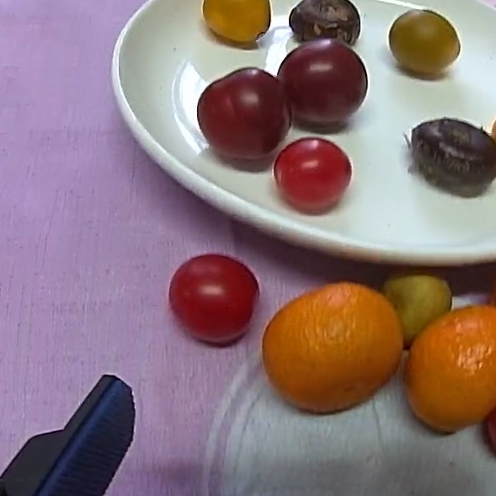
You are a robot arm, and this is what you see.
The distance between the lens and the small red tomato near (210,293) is 16.7 cm.
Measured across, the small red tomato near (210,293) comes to 3.0 cm.
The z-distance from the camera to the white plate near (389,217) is 21.7 cm.
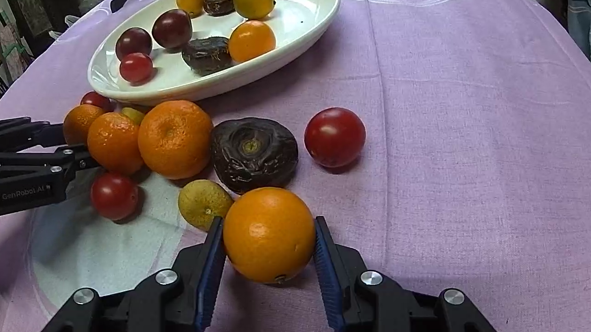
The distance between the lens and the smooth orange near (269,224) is 9.9 cm.
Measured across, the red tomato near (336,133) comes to 3.2 cm.
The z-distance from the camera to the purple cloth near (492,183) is 11.8 cm.
